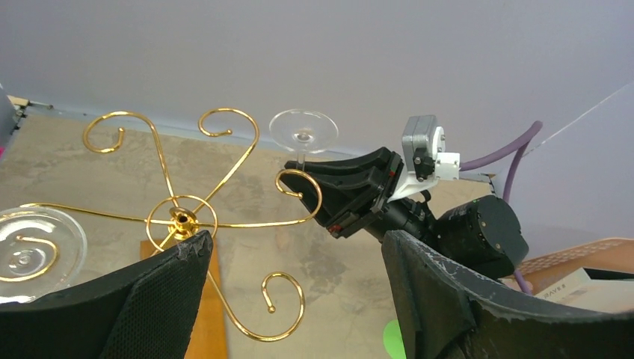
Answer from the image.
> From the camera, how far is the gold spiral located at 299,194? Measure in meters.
Depth: 0.366 meters.
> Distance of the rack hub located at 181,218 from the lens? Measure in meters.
Close to 0.277 meters.
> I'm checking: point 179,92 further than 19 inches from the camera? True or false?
True
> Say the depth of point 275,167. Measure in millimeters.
Depth: 722 millimeters.
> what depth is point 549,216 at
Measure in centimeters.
Roughly 81.9 centimeters from the viewpoint.
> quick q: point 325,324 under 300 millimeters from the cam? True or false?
False
